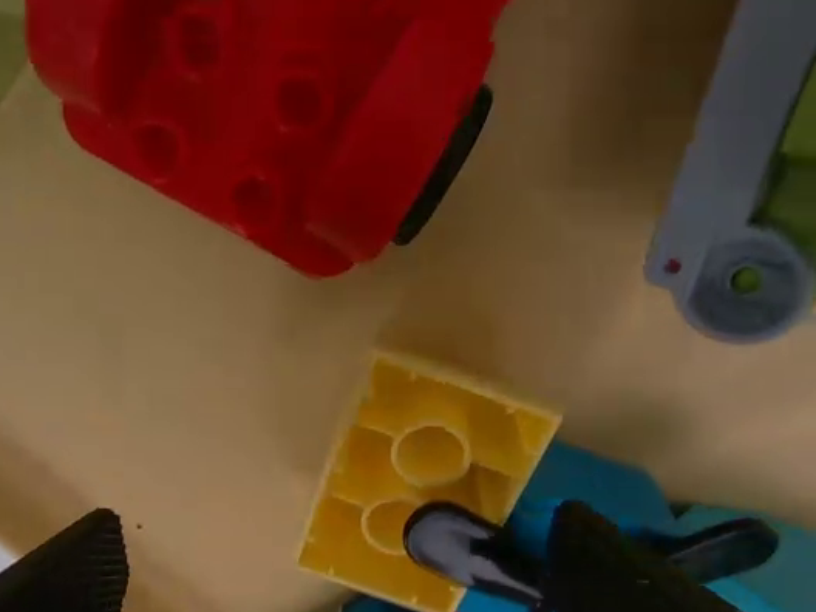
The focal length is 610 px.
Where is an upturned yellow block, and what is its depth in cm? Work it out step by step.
Location: (353, 507)
Edge pixels: (334, 451), (503, 521)
Span in pixels = sqrt((503 - 334)^2 + (521 - 451)^2) = 183 px
True span: about 3.2 cm
Depth = focal length * true span / span in pixels = 610 * 3.2 / 183 = 10.7 cm
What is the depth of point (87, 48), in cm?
7.9
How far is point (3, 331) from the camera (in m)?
0.13
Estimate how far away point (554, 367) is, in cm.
11.8
